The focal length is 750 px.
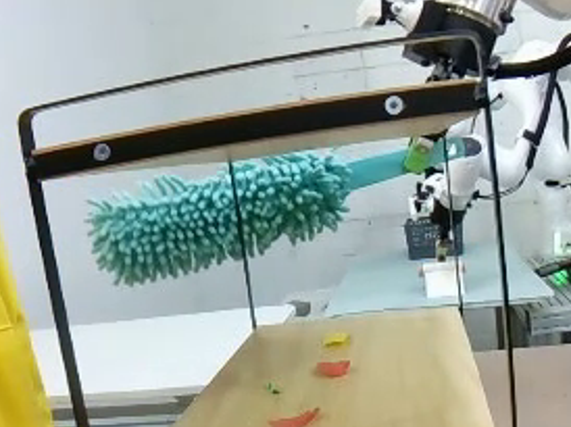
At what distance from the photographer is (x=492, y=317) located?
6.315 feet

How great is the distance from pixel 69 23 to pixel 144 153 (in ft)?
8.062

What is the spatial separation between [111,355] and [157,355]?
119mm

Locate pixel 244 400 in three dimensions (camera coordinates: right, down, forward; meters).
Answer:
(-0.027, 0.125, 0.492)

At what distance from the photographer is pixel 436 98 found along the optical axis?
30.6cm

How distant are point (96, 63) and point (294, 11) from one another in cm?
111.7

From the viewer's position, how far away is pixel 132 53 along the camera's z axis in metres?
3.200

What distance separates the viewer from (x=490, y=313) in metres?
1.922

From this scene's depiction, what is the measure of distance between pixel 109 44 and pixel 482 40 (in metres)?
2.431

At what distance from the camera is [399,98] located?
0.308 meters

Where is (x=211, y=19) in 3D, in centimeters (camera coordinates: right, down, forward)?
(-34.2, -94.6, 356.5)

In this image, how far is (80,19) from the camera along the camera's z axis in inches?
106.18

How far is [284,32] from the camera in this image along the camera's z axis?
3532 millimetres

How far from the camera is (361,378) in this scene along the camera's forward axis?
508 mm

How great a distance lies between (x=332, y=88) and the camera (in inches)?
138.54

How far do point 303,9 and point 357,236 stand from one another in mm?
1115

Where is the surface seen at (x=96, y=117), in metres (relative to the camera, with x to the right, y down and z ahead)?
(-0.681, -0.366, 2.695)
